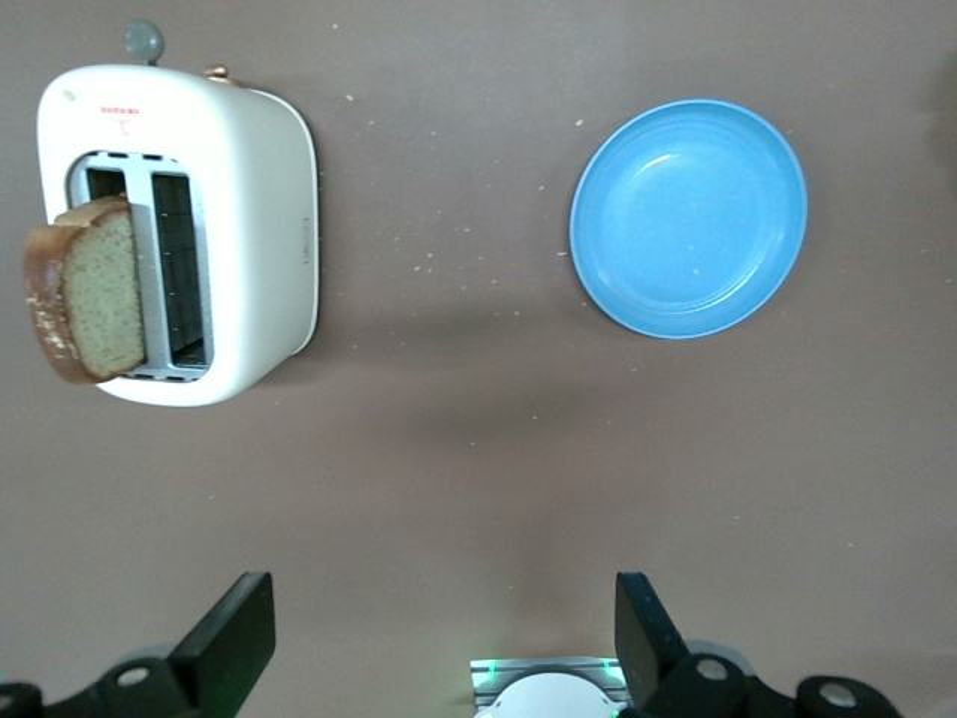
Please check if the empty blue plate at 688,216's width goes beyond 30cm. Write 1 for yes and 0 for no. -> 0
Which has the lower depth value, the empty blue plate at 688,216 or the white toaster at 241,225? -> the white toaster
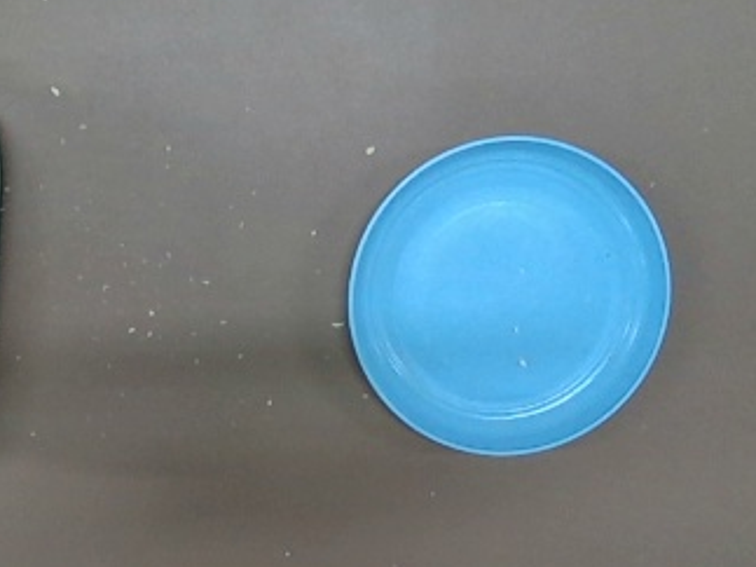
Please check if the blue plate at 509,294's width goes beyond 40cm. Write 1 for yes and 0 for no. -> 0
